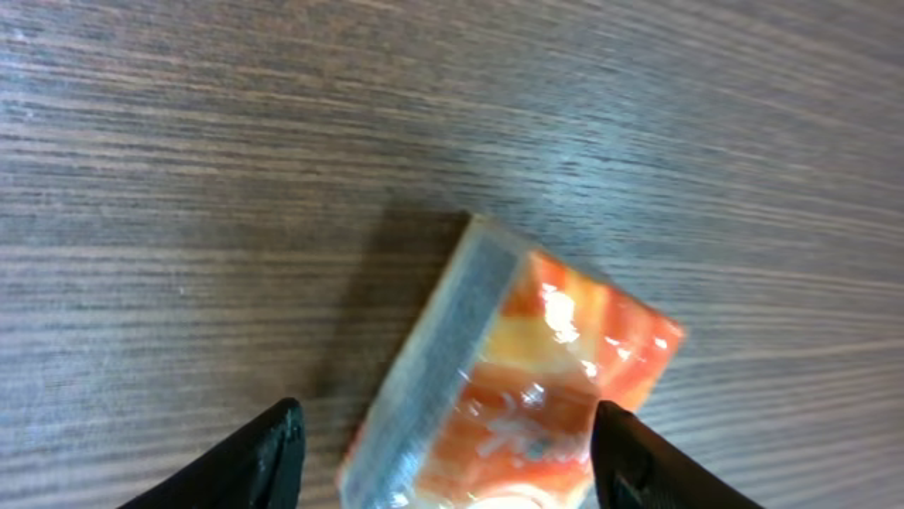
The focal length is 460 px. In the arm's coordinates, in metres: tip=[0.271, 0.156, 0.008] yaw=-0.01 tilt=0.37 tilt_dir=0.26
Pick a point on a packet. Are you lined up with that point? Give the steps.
Packet: at (534, 341)
Spot straight below the gripper: (446, 421)
Offset right in the image ≈ 0.015 m
Offset up in the image ≈ 0.019 m
Image right, in the arm's axes = (cos(yaw), sin(yaw)) = (cos(-0.01), sin(-0.01)) = (1.000, -0.010)
Image up, in the arm's axes = (-sin(yaw), cos(yaw)) = (0.010, 1.000)
Move = offset right × image right + offset up × image up = 0.015 × (1.000, -0.010) + 0.019 × (0.010, 1.000) = (0.015, 0.019) m
New position = tip + move = (0.271, 0.156) + (0.015, 0.019) = (0.286, 0.175) m
Length of the move = √(0.015² + 0.019²) = 0.024 m
Lined up (within 0.02 m)? 0.024 ≥ 0.02, so no
